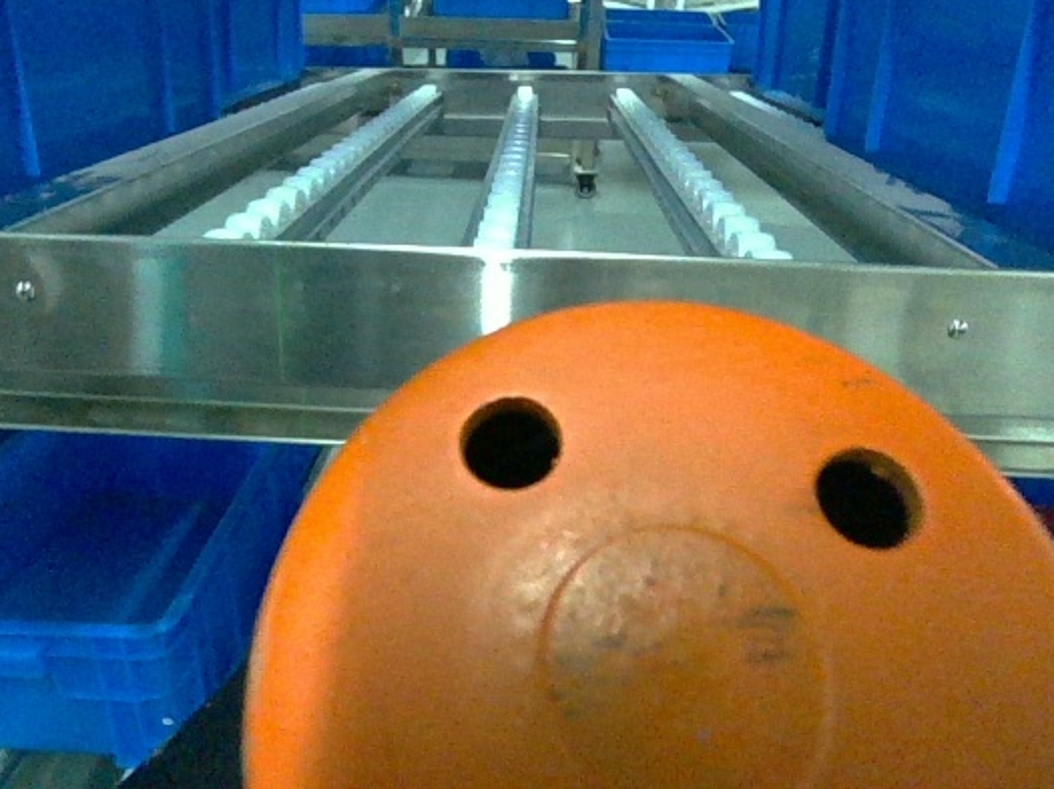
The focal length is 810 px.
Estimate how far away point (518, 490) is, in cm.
6.9
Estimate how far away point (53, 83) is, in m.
0.51
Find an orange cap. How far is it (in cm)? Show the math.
Pixel: (679, 589)
Edge pixels: (286, 546), (1052, 546)
Span in the image = 1052 - 286 = 766 px
Physical span ≈ 6.5 cm
Depth = focal length · physical span / span in the image = 810 · 6.5 / 766 = 6.9 cm
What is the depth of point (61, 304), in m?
0.35
